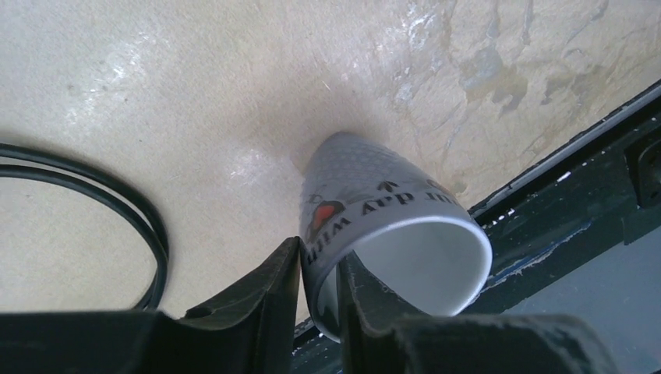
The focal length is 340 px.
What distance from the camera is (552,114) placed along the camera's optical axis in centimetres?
20.6

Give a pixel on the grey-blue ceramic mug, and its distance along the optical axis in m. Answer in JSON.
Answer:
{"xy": [366, 195], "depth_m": 0.115}

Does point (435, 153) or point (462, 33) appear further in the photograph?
point (435, 153)

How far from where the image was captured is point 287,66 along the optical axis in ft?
0.508

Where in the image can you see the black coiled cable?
(160, 257)

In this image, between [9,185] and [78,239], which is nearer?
[9,185]

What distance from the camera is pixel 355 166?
5.32 inches

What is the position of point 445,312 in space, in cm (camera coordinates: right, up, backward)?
(4.5, -5.0, -13.6)

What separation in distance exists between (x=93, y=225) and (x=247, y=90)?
10.9cm

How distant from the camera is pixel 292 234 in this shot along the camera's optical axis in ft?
0.689

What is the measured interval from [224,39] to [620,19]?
20.8 centimetres

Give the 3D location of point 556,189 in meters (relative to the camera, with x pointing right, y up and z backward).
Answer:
(0.159, -0.001, -0.239)

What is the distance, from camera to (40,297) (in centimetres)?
19.1

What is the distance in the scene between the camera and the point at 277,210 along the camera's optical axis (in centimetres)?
19.8

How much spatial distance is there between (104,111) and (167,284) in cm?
11.2

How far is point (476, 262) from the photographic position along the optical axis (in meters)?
0.125

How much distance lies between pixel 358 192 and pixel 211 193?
98mm

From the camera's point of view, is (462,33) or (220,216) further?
(220,216)

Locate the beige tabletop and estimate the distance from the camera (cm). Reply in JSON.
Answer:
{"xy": [156, 78], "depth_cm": 14.4}

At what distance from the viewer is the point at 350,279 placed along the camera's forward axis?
0.095 meters
